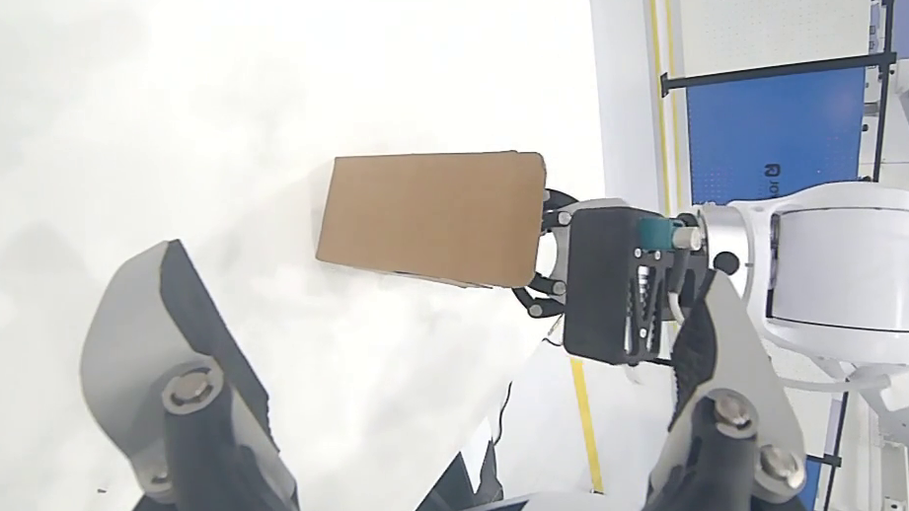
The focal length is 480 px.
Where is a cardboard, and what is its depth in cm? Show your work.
Pixel: (431, 215)
Edges: (427, 277), (434, 154)
Apparent span = √((434 − 427)² + (277 − 154)²) = 123 px
Real span ≈ 7.9 cm
Distance from the camera = focal length × real span ÷ apparent span = 480 × 7.9 ÷ 123 = 30.8 cm
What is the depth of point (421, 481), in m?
0.50
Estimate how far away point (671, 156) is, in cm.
320.4
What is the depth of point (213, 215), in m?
0.29
